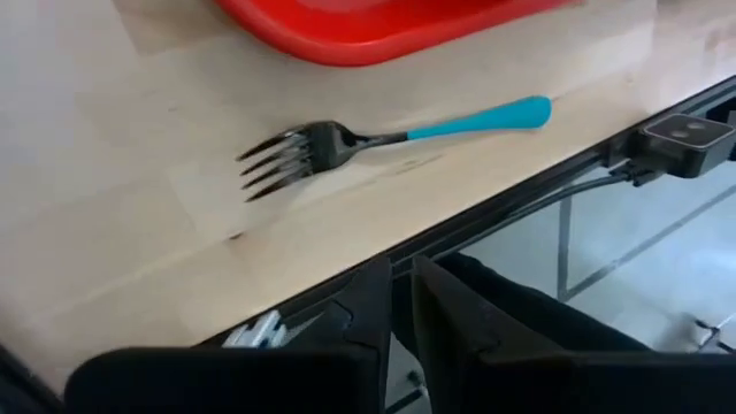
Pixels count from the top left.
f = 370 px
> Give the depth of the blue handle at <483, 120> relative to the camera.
22.6 centimetres
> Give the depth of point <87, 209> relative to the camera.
15.7 centimetres
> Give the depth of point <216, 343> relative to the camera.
20.6 centimetres
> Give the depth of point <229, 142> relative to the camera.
17.0 centimetres
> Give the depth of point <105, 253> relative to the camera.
16.6 centimetres
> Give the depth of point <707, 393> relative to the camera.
3.6 centimetres
